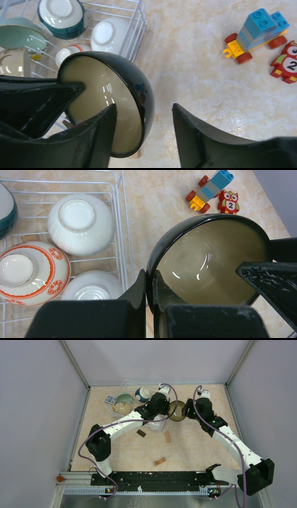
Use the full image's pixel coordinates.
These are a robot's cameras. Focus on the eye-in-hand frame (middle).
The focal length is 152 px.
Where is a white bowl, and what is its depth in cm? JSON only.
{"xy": [80, 222], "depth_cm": 23.7}
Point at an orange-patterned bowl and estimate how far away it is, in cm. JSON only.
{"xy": [31, 268], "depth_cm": 21.5}
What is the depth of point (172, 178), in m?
0.40
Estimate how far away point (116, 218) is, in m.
0.34
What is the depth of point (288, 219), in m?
0.47
